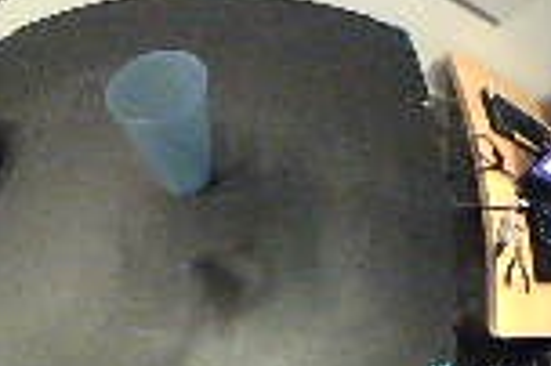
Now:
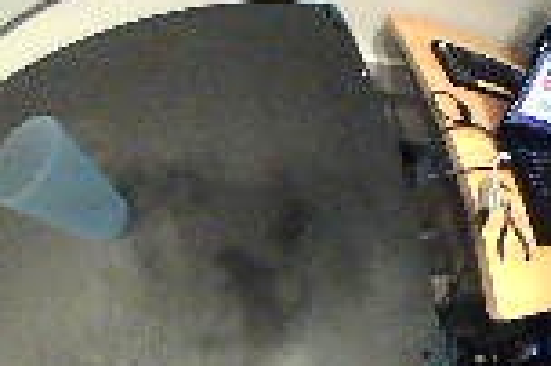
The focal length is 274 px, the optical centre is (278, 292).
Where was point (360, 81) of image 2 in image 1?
[421, 110]
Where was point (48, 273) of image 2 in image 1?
[94, 215]
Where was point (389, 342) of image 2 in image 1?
[411, 337]
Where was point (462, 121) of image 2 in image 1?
[495, 165]
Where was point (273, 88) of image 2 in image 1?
[344, 93]
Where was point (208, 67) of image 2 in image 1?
[286, 55]
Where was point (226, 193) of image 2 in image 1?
[293, 177]
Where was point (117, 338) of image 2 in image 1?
[164, 292]
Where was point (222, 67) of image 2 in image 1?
[300, 59]
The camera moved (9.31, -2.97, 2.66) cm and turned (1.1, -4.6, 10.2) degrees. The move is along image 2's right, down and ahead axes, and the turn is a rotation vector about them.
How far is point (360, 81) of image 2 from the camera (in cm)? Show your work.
Same point in image 1: (421, 110)
Lens distortion: too large to triangulate
Depth by eye ≈ 39.2 cm
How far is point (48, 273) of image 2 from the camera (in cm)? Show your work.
Same point in image 1: (94, 215)
Lens distortion: too large to triangulate
Depth by eye ≈ 33.0 cm
